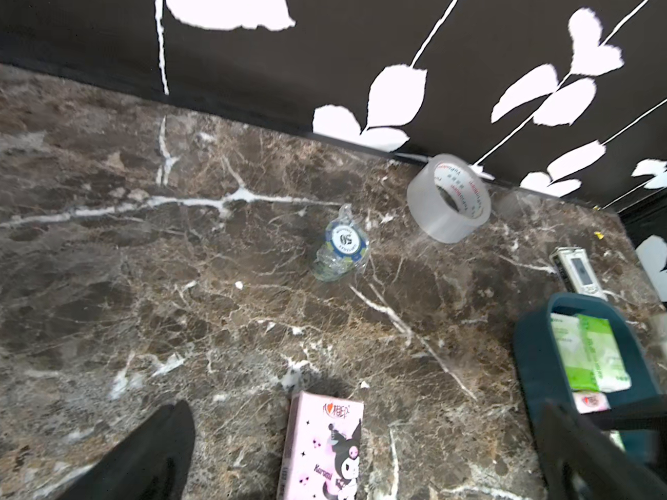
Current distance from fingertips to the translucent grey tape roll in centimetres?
40.1

